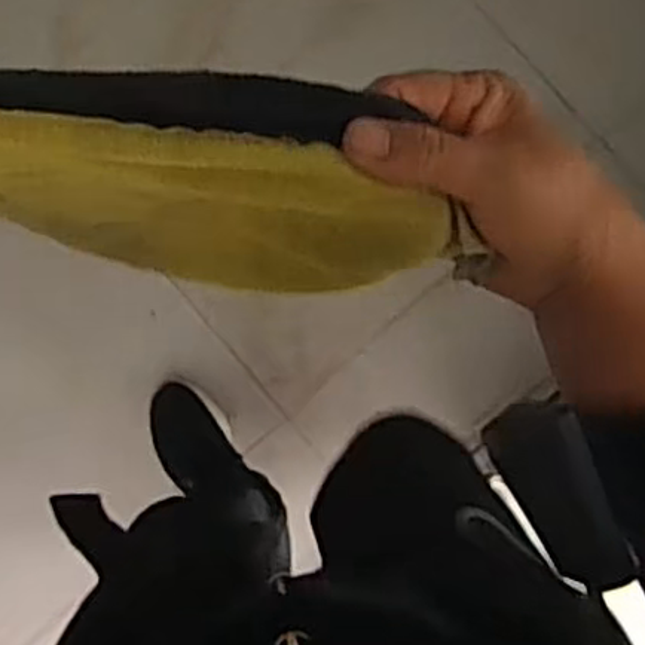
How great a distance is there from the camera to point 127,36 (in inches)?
48.80

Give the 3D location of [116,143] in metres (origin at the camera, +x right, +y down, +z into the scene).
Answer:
(-0.074, -0.064, 0.317)

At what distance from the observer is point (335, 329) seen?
1332 millimetres

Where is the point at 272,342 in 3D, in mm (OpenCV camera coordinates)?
(-73, 27, 1321)

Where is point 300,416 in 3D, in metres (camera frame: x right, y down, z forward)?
(-0.033, 0.127, 1.298)

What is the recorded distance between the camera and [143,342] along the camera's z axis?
50.54 inches

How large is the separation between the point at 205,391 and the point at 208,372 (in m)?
0.027

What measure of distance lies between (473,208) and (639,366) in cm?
8.4

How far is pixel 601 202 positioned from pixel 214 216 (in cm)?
17.7

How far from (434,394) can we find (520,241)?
38.72 inches

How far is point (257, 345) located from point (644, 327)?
0.980 m

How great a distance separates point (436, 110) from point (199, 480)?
0.981 meters

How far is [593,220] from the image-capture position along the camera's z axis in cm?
35.2

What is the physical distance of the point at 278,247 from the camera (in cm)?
43.0

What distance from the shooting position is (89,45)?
1228mm

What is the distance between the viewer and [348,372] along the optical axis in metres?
1.325

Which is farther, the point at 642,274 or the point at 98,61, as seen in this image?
the point at 98,61

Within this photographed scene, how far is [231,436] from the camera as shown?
1.296 meters

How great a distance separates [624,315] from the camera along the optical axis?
35.9 centimetres
